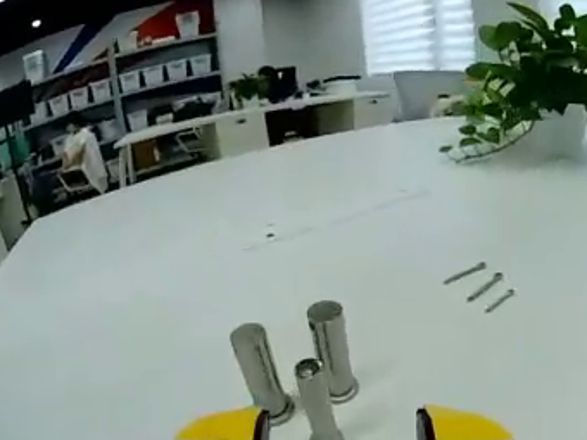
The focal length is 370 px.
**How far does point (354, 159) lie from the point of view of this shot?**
0.77 meters

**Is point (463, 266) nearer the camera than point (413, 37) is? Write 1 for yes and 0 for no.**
1

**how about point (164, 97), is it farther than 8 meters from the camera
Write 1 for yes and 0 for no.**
0

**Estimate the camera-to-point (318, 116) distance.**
3.81 meters

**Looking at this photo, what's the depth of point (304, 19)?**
5.47 meters

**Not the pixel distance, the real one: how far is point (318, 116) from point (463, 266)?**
3.67 meters

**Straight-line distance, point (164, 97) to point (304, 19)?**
2.62 meters

